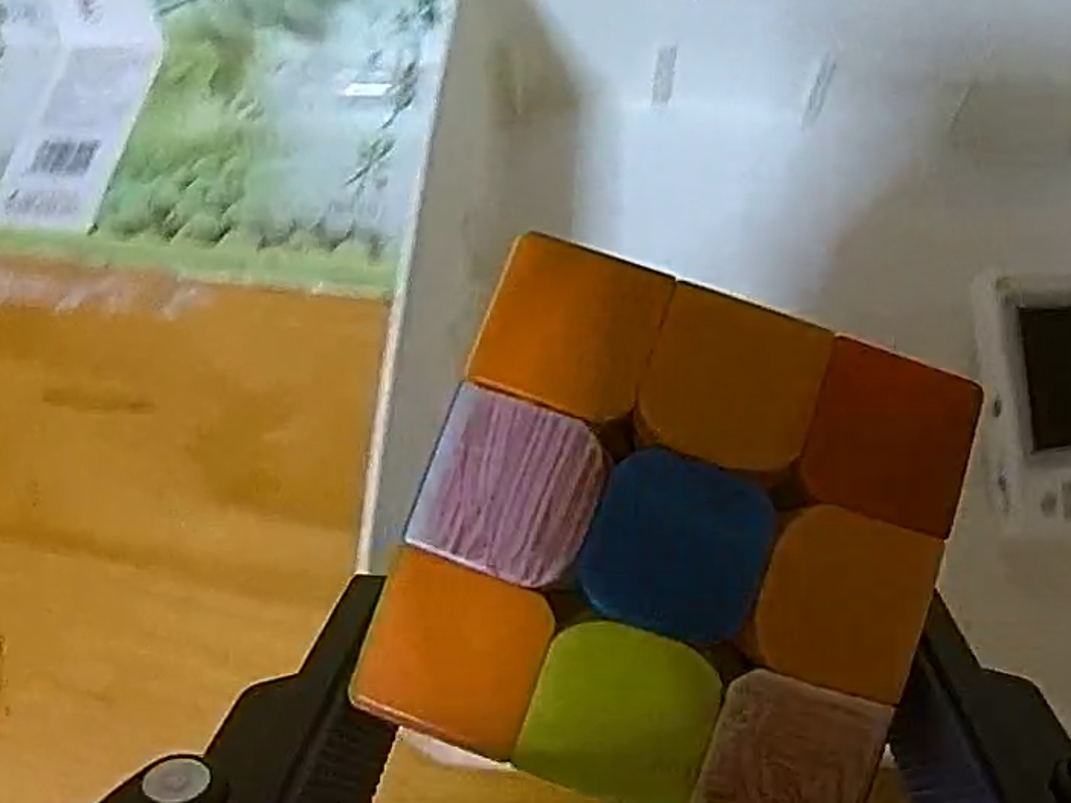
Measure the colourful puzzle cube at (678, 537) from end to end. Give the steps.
Physical size ≈ 4.9 cm
Edge pixels: (590, 793), (759, 307)
Size in pixels = √((759 - 590)² + (793 - 307)²) = 515 px
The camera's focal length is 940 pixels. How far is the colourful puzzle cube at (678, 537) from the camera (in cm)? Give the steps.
Depth = focal length · physical size / size in pixels = 940 · 4.9 / 515 = 8.9 cm
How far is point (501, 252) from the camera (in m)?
0.32
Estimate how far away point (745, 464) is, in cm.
8.8
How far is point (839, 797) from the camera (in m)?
0.08
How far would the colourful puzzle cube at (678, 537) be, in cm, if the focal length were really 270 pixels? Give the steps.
Depth = focal length · physical size / size in pixels = 270 · 4.9 / 515 = 2.6 cm
